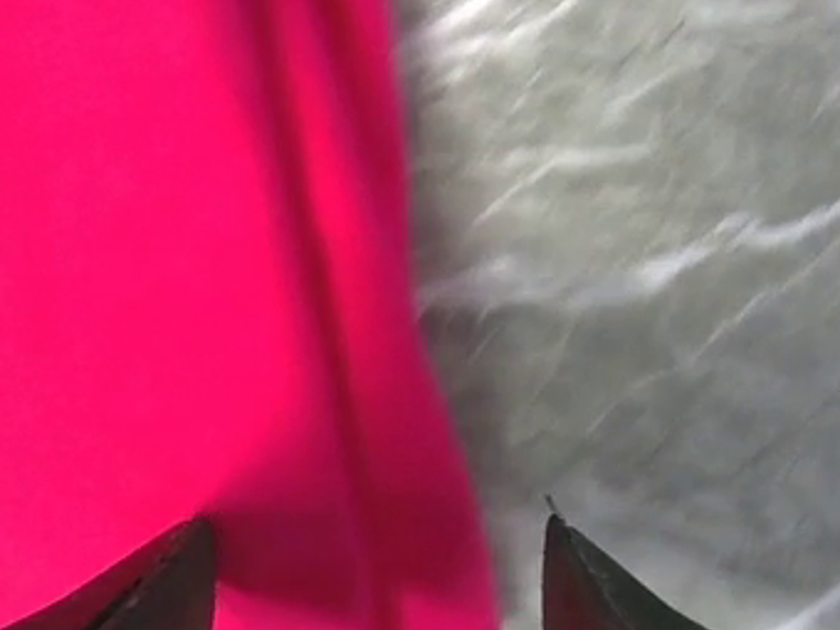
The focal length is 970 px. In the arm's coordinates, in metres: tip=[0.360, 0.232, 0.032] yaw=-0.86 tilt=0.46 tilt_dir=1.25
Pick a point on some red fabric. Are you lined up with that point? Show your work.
Red fabric: pixel (6, 258)
Going straight down, the gripper lands at: (381, 532)
Error right in the picture ≈ -0.056 m
Error up in the picture ≈ 0.042 m
Picture right, in the arm's axes = (cos(yaw), sin(yaw)) = (cos(-0.86), sin(-0.86)) = (0.652, -0.758)
Picture up, in the arm's axes = (-sin(yaw), cos(yaw)) = (0.758, 0.652)
Move = error right × picture right + error up × picture up = -0.056 × (0.652, -0.758) + 0.042 × (0.758, 0.652) = (-0.005, 0.070) m
New position = tip + move = (0.360, 0.232) + (-0.005, 0.070) = (0.355, 0.302) m
Length of the move = √((-0.005)² + 0.070²) = 0.070 m
Lined up (within 0.02 m)? 0.070 ≥ 0.02, so no
